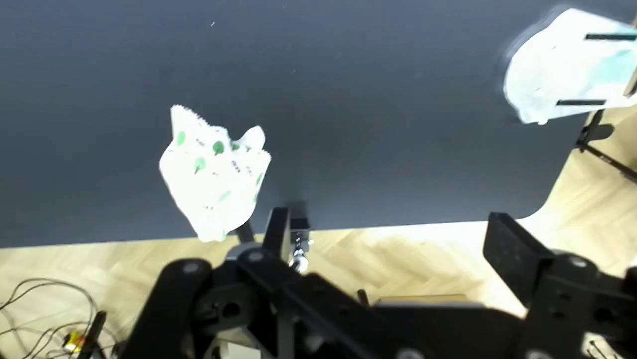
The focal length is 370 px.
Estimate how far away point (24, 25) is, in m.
0.49
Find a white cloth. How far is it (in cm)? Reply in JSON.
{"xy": [214, 182], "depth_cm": 34.5}
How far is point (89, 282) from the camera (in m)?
1.75
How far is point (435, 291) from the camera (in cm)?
199.0
